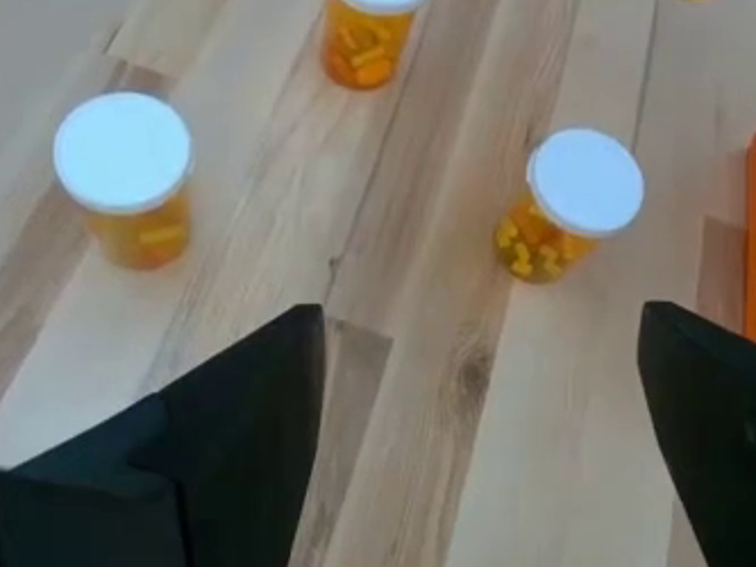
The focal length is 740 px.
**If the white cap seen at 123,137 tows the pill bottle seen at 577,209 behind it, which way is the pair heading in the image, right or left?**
Left.

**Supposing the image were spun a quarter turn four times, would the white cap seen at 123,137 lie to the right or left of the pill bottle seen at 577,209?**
Left.

